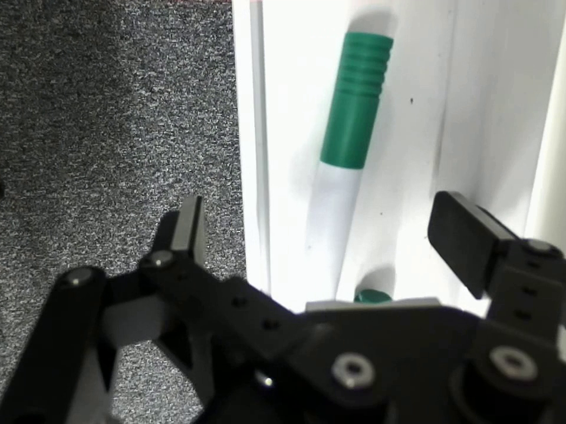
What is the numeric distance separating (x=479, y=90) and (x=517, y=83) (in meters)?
0.012

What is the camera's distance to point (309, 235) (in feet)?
0.513

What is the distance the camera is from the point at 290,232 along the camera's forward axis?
159mm

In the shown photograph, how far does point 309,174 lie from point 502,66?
0.077m

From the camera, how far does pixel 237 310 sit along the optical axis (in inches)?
3.58

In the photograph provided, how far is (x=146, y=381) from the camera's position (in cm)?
90.7

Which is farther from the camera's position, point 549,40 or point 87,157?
point 87,157

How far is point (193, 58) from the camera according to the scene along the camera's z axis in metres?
0.733

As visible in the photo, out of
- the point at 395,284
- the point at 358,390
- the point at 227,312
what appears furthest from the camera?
the point at 395,284

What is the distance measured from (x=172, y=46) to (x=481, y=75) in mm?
677

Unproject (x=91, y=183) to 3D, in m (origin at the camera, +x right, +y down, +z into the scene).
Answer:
(-0.363, -0.054, 0.748)

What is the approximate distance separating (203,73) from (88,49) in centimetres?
20.1

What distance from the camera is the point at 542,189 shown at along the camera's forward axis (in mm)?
457

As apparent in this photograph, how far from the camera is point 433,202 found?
0.516ft

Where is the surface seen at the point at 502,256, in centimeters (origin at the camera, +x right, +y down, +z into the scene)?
(6.8, 1.4, 13.0)

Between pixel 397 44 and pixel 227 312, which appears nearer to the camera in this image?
pixel 227 312

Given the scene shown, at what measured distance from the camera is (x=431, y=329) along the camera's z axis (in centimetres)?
9.3
